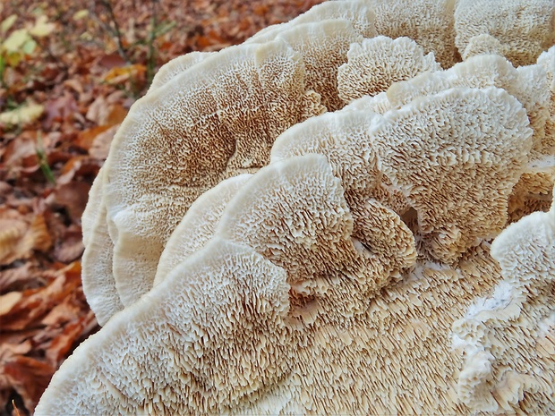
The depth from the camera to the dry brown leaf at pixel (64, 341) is 595 mm.
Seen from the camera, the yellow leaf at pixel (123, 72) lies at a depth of 961 mm.
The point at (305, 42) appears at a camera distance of 421 mm.
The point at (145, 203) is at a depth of 433 mm.
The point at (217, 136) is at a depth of 429 mm.
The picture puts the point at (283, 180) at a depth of 355 mm.
